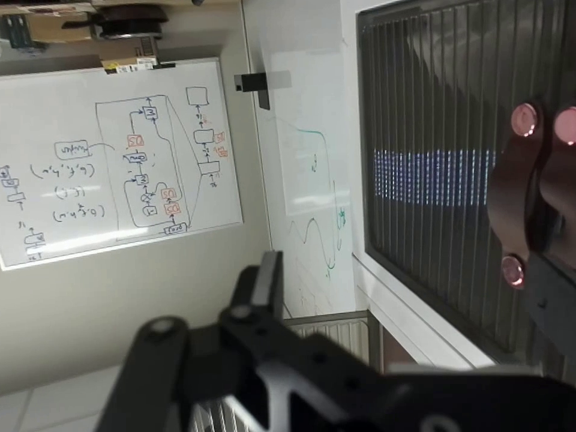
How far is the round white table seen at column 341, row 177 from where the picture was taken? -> This photo doesn't show any round white table.
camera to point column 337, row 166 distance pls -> About 1382 mm
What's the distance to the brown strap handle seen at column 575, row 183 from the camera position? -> About 162 mm
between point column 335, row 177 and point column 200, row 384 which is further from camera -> Point column 335, row 177
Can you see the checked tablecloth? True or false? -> False
